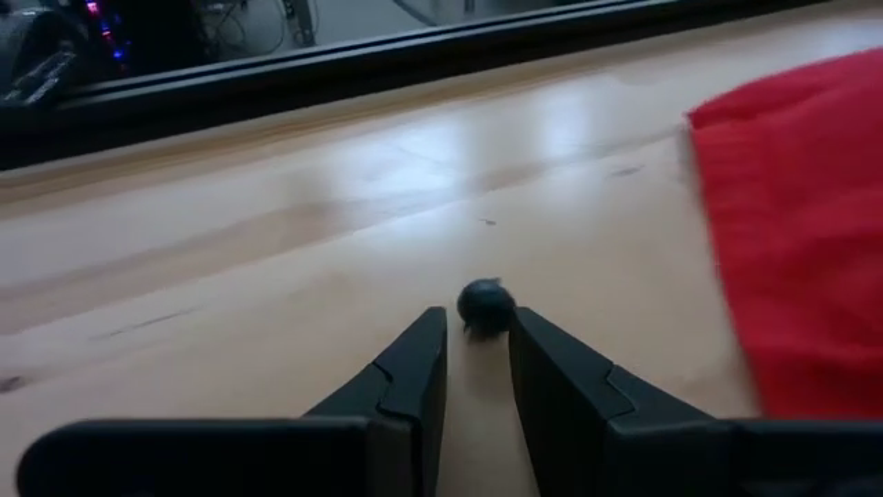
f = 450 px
Estimate the distance from the camera to the small dark ball. Measure in centimeters. No need to be exact. -> 11
